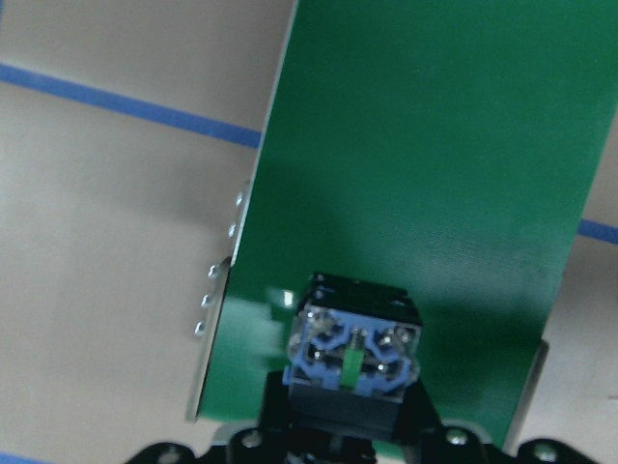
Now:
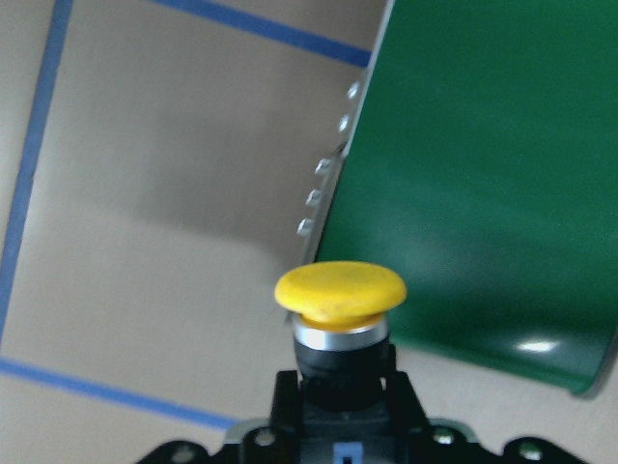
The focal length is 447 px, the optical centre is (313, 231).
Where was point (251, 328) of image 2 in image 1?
[184, 388]
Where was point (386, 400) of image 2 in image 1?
on the gripper
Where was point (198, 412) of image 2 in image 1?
out of view
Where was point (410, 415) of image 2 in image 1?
on the gripper
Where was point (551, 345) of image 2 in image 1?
hidden
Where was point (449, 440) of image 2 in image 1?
on the gripper
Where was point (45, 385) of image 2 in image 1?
out of view
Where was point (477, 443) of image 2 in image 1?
on the gripper
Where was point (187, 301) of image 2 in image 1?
[121, 363]
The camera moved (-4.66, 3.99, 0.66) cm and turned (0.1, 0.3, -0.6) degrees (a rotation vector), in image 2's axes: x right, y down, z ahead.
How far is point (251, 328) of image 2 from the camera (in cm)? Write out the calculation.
Same point in image 1: (184, 388)
Lens distortion: small
Without the rotation = (184, 388) rotated by (-0.1, -0.3, 0.6) degrees = (180, 388)
Parallax in x = 180 - 251 = -71 px
Pixels from centre = 180 - 313 = -133 px
Depth = (focal length · move right - pixels from centre · move ahead) / parallax = (447 · (-4.66) - (-133) · 0.66) / (-71) = (-2083.02 - (-87.78)) / (-71) = -1995.24 / (-71) = 28.1 cm
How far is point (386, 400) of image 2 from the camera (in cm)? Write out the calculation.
Same point in image 1: it moves with the camera, so can't triangulate
Estimated depth ≈ 13.9 cm
